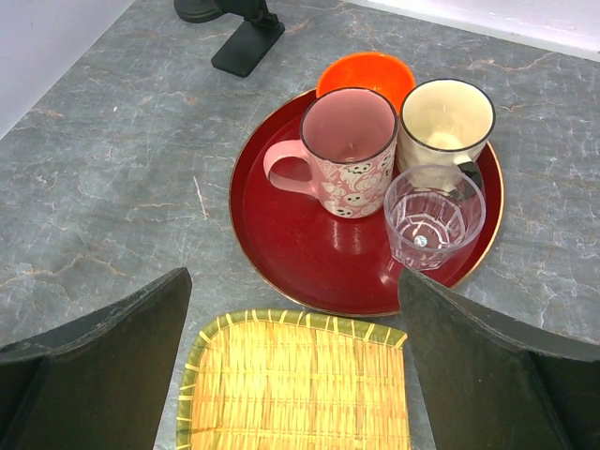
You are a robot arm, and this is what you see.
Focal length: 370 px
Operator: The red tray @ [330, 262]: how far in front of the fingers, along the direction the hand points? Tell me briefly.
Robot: The red tray @ [330, 262]: 14.9 centimeters.
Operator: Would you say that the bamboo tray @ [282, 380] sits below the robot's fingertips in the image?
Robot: Yes.
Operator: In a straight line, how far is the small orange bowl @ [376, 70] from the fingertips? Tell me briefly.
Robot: Roughly 37.1 centimeters.
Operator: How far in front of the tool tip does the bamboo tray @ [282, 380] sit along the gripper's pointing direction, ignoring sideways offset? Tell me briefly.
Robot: 3.6 centimeters from the fingertips.
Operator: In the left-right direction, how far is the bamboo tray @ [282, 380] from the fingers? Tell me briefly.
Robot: Maybe 1.3 centimeters to the left.
